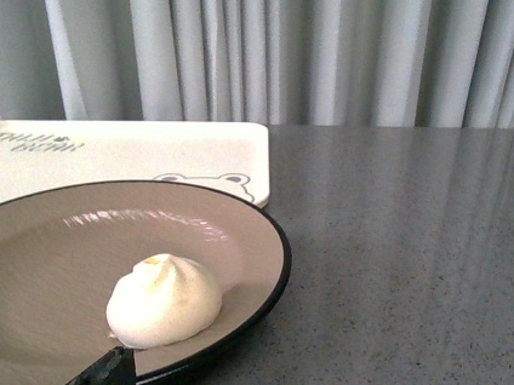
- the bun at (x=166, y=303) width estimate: 6.0 centimeters
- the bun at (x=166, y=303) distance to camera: 23.0 centimeters
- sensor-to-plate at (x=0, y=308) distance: 28.3 centimeters
